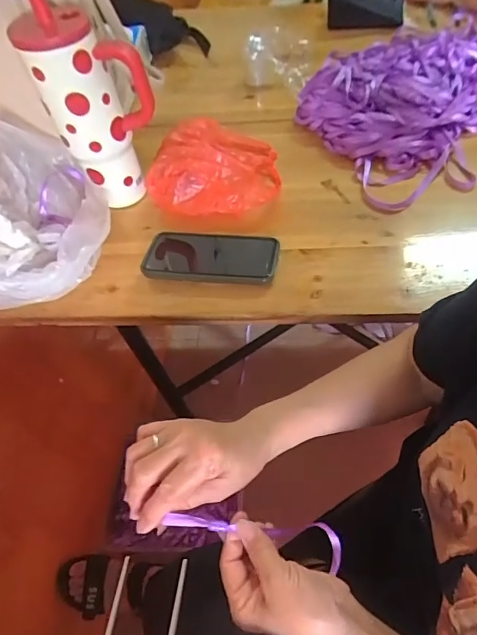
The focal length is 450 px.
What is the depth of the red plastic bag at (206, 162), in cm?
63.4
